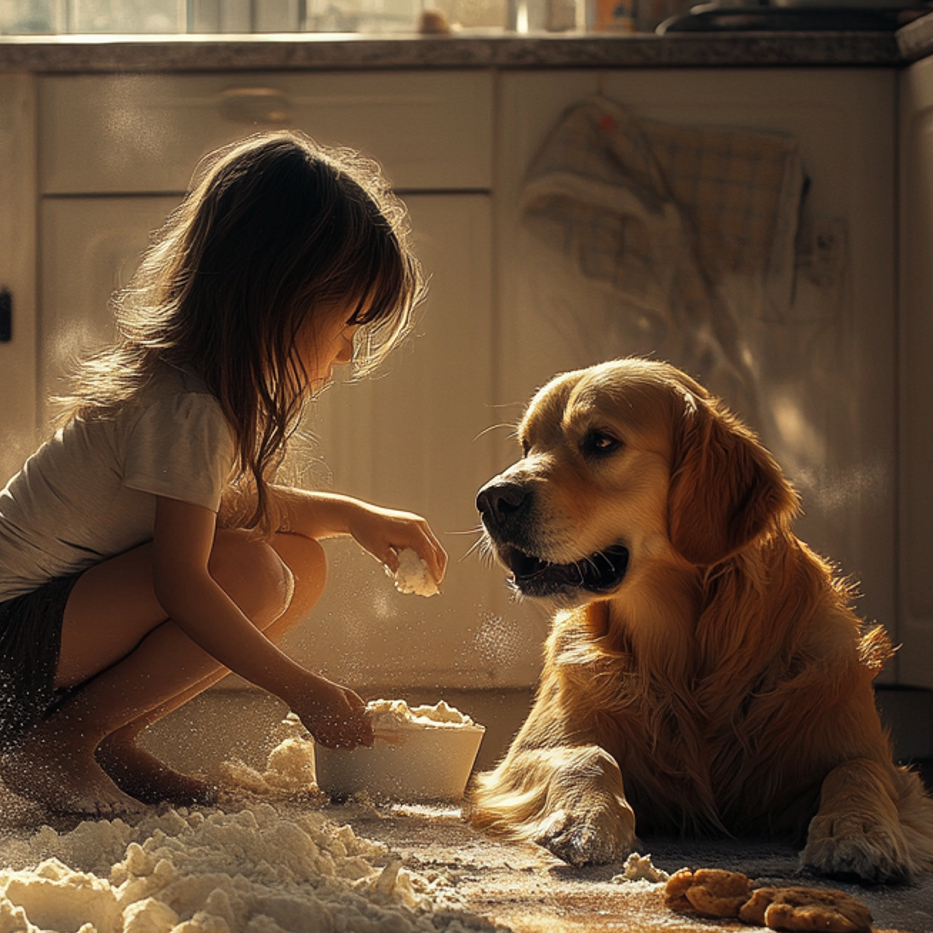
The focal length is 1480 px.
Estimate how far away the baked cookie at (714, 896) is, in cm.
144.4
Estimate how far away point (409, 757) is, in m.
1.846
